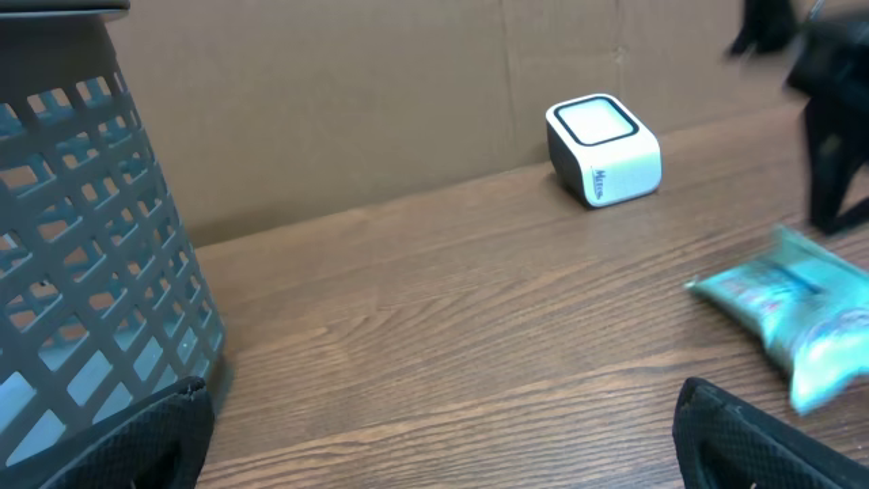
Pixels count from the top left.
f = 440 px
What distance along the pointing axis separates the jaws from the teal snack packet seen at (794, 292) in cm? Digits only.
16.7

How far sideways must you move the gripper to be aligned with the teal snack packet seen at (794, 292) in cm? Digits only. Positive means left.
-23.0

